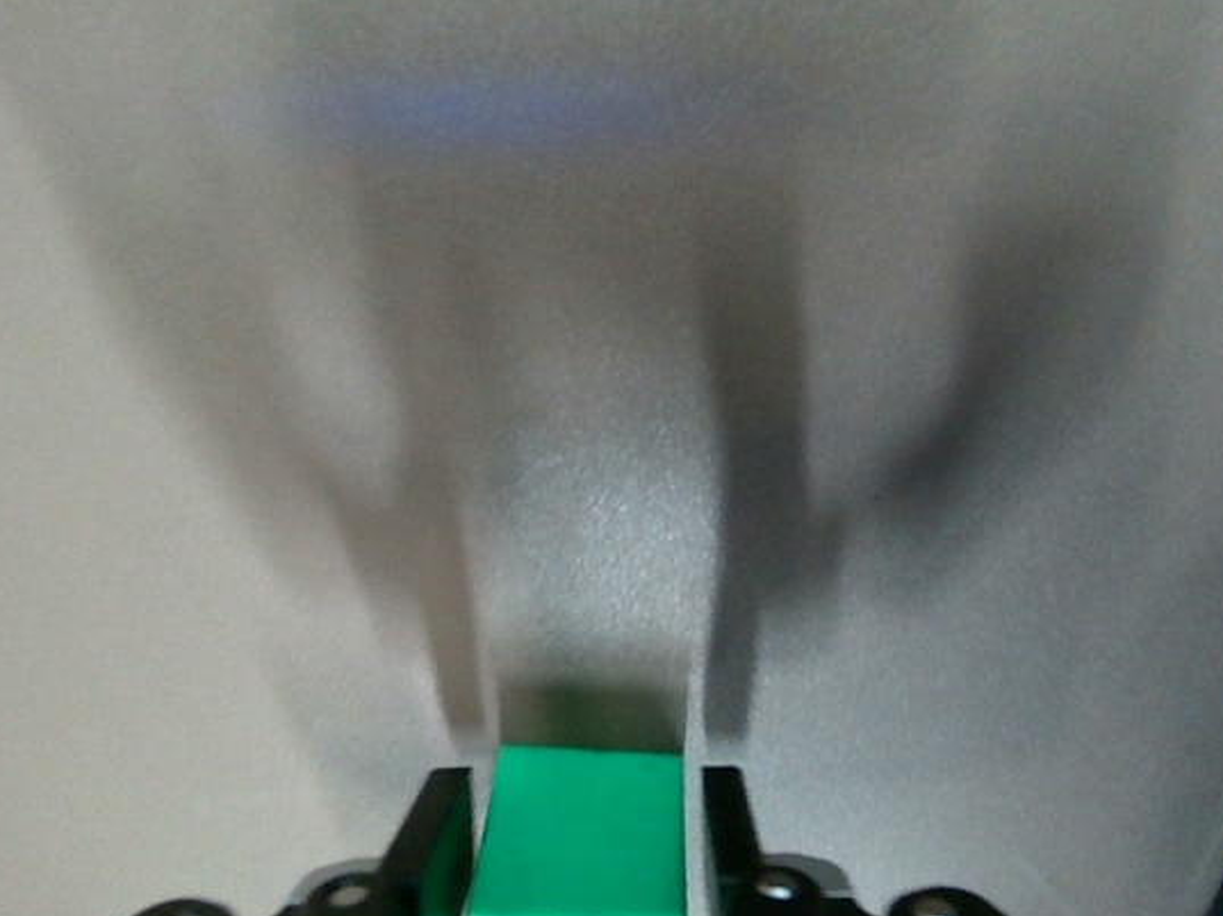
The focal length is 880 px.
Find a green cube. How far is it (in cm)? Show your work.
Position in the image: (579, 908)
Edges: (474, 889), (684, 889)
Size in the image = 684 - 474 = 210 px
Physical size ≈ 3.3 cm
Distance = focal length · physical size / size in the image = 880 · 3.3 / 210 = 13.8 cm
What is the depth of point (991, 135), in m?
0.111
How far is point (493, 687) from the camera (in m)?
0.162
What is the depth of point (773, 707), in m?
0.164
